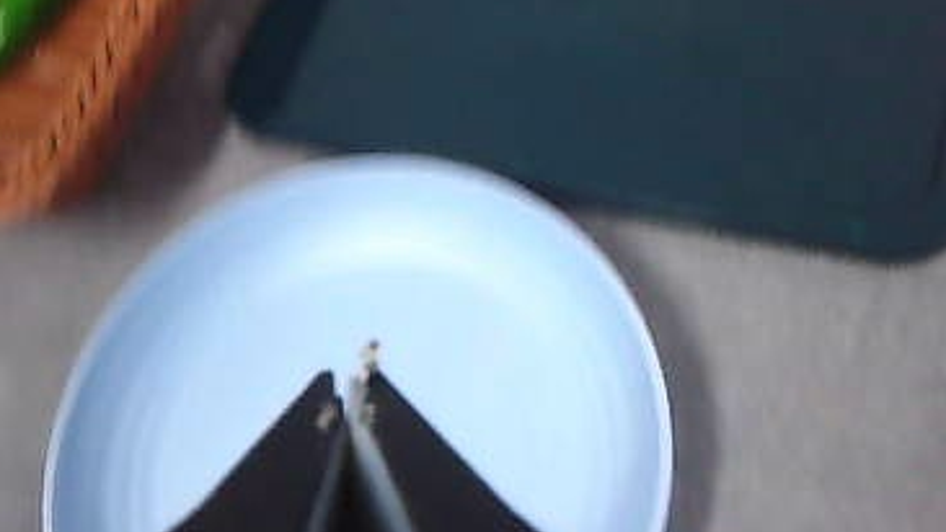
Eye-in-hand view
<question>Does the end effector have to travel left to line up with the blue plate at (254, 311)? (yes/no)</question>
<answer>Yes</answer>
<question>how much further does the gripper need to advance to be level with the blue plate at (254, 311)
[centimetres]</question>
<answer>About 25.7 centimetres along the axis.</answer>
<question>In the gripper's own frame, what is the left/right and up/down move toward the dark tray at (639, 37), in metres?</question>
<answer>To line the gripper up with the dark tray at (639, 37) in its own frame, it should move 0.105 metres right and 0.032 metres down.</answer>
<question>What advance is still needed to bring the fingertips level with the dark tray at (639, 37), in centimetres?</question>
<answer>29.3 centimetres.</answer>
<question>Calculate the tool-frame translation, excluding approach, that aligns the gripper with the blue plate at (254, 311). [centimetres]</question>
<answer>Move the gripper 3.3 centimetres left and 12.4 centimetres down.</answer>
